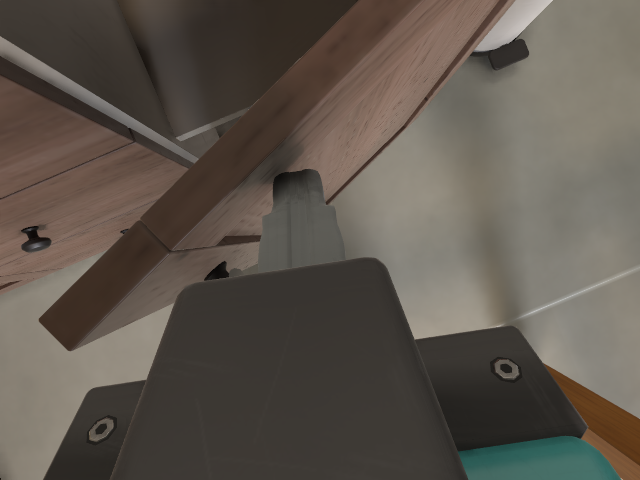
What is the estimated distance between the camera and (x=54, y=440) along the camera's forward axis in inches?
36.13

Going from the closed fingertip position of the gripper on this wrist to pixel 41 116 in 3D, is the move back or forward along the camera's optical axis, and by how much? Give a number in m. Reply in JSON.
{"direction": "forward", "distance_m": 0.096}

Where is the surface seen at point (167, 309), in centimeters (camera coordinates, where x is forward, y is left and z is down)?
(91.1, 40.0, 18.2)

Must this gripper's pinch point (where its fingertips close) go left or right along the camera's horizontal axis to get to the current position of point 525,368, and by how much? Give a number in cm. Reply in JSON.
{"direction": "right", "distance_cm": 4.4}

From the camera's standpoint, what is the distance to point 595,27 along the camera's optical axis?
35.30 inches

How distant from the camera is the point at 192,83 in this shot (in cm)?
47.0

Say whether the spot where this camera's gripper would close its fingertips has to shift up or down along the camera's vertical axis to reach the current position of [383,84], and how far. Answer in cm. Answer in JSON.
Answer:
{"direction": "up", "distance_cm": 8.1}

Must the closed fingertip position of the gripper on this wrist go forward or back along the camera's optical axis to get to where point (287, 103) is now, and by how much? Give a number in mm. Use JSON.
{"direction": "back", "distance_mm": 36}

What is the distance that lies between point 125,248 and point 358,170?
26.94 inches

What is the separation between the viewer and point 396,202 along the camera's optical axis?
90.5cm

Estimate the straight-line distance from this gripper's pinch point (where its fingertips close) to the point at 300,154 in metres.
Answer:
0.017

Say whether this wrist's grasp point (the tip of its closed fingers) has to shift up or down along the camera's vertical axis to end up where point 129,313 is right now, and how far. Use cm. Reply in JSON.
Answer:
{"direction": "down", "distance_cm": 5.8}

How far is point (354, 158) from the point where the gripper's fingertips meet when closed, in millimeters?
348

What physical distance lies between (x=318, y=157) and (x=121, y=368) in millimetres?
924

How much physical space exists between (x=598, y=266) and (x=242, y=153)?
108.9 cm

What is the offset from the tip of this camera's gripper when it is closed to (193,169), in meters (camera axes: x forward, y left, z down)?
(-0.036, 0.037, -0.001)

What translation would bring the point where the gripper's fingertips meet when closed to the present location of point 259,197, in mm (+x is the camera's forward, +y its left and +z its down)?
(9, 20, 4)

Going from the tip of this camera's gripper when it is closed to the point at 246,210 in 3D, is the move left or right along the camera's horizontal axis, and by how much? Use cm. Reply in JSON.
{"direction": "left", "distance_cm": 2.7}

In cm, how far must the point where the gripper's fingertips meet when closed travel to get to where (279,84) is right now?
4.9

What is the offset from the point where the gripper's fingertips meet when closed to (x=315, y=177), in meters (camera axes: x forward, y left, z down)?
(-0.014, -0.008, -0.002)
